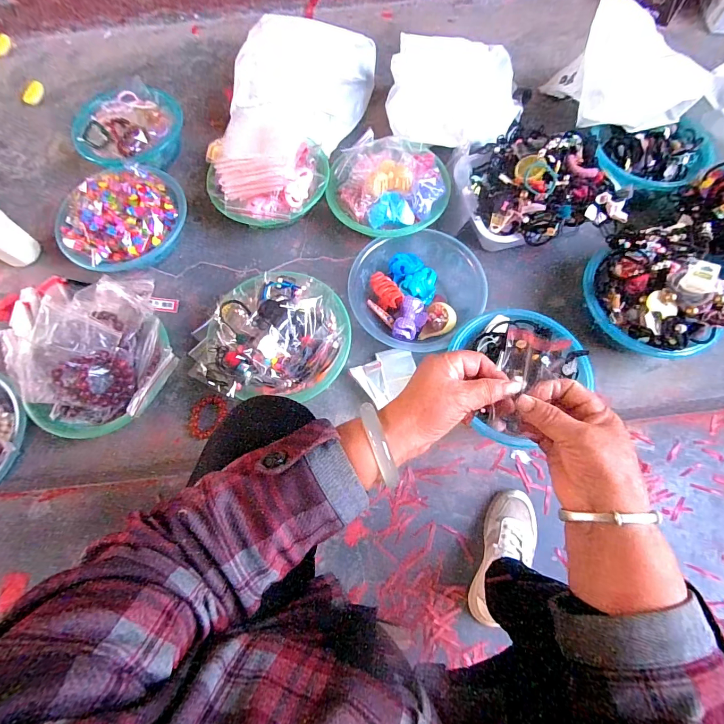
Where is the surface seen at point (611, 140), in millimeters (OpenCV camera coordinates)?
(503, -447, 743)

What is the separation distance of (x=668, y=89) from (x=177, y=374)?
1.098 metres

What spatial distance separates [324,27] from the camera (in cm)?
88.6

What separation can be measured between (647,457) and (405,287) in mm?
650

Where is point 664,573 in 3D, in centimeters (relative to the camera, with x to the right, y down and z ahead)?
(20.1, 14.1, 24.5)

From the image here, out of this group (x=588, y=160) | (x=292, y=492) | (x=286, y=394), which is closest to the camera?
(x=292, y=492)

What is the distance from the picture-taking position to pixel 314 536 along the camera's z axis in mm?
302

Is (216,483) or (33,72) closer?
(216,483)

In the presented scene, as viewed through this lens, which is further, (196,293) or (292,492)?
(196,293)

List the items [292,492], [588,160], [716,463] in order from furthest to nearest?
1. [716,463]
2. [588,160]
3. [292,492]

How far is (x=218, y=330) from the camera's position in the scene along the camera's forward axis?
24.15 inches

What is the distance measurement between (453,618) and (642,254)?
2.389 ft

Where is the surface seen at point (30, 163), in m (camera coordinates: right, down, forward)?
(-0.782, -0.467, 0.868)

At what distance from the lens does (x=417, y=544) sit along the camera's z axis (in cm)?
74.5

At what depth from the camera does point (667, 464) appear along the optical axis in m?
0.792

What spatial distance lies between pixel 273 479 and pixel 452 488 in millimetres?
575

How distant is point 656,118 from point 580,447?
833mm

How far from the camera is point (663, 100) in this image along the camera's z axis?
2.399 ft

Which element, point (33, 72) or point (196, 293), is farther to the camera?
point (33, 72)

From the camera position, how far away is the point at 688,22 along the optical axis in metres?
1.010

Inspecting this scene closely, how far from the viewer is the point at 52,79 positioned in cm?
92.6

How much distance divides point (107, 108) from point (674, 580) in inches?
45.26

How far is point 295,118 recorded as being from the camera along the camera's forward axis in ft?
2.631
